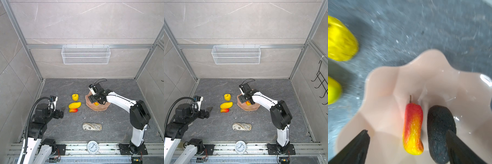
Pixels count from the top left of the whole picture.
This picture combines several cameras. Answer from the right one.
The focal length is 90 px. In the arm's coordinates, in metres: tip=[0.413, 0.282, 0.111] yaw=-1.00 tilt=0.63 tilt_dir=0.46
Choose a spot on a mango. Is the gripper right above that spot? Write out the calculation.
Mango: pixel (413, 127)
Where the gripper would land: (405, 119)
Error right in the picture ≈ 0.013 m
Error up in the picture ≈ -0.012 m
Picture right, in the arm's axes = (cos(yaw), sin(yaw)) = (cos(-1.00), sin(-1.00)) = (0.540, -0.841)
Picture up, in the arm's axes = (-sin(yaw), cos(yaw)) = (0.841, 0.540)
Move = error right × picture right + error up × picture up = 0.013 × (0.540, -0.841) + (-0.012) × (0.841, 0.540) = (-0.003, -0.017) m
Target = tip + move = (0.413, 0.282) + (-0.003, -0.017) = (0.410, 0.265) m
Length of the move = √((-0.003)² + (-0.017)²) = 0.017 m
Lined up (within 0.02 m)? 0.017 < 0.02, so yes
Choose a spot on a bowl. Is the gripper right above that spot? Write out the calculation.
Bowl: pixel (473, 99)
Where the gripper would land: (405, 119)
Error right in the picture ≈ 0.120 m
Error up in the picture ≈ 0.030 m
Picture right, in the arm's axes = (cos(yaw), sin(yaw)) = (cos(-1.00), sin(-1.00)) = (0.540, -0.841)
Picture up, in the arm's axes = (-sin(yaw), cos(yaw)) = (0.841, 0.540)
Move = error right × picture right + error up × picture up = 0.120 × (0.540, -0.841) + 0.030 × (0.841, 0.540) = (0.090, -0.085) m
Target = tip + move = (0.413, 0.282) + (0.090, -0.085) = (0.503, 0.197) m
Length of the move = √(0.090² + (-0.085)²) = 0.124 m
Lined up (within 0.02 m)? 0.124 ≥ 0.02, so no
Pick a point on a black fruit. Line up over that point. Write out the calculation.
Black fruit: pixel (439, 127)
Where the gripper would land: (405, 119)
Error right in the picture ≈ 0.053 m
Error up in the picture ≈ -0.012 m
Picture right, in the arm's axes = (cos(yaw), sin(yaw)) = (cos(-1.00), sin(-1.00)) = (0.540, -0.841)
Picture up, in the arm's axes = (-sin(yaw), cos(yaw)) = (0.841, 0.540)
Move = error right × picture right + error up × picture up = 0.053 × (0.540, -0.841) + (-0.012) × (0.841, 0.540) = (0.019, -0.051) m
Target = tip + move = (0.413, 0.282) + (0.019, -0.051) = (0.432, 0.231) m
Length of the move = √(0.019² + (-0.051)²) = 0.054 m
Already lined up (within 0.02 m)? 0.054 ≥ 0.02, so no
